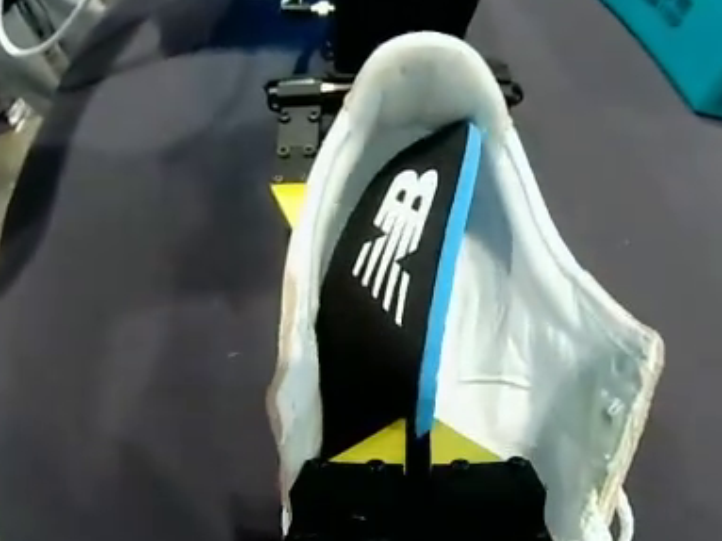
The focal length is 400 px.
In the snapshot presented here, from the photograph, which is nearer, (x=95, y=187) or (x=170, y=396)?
(x=170, y=396)

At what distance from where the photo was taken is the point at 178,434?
0.568 feet

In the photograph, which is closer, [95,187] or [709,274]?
[709,274]

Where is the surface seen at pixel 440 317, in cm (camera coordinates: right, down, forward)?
(2.0, 1.2, 10.0)

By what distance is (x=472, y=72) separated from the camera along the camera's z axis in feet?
0.36

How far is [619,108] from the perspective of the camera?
26.0 centimetres

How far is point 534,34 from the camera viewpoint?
0.979ft

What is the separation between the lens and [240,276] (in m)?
0.21

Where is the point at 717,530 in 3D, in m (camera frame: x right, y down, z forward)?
(0.211, 0.165, 0.127)

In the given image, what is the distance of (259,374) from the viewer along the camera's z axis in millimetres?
186

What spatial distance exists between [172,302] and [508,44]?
0.33 metres

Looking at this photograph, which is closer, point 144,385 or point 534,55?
point 144,385

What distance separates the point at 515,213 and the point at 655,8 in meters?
0.39

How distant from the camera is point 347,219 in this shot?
0.13 metres

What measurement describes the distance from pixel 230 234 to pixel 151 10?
36.3 cm

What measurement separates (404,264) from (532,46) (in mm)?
302

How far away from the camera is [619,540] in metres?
0.14
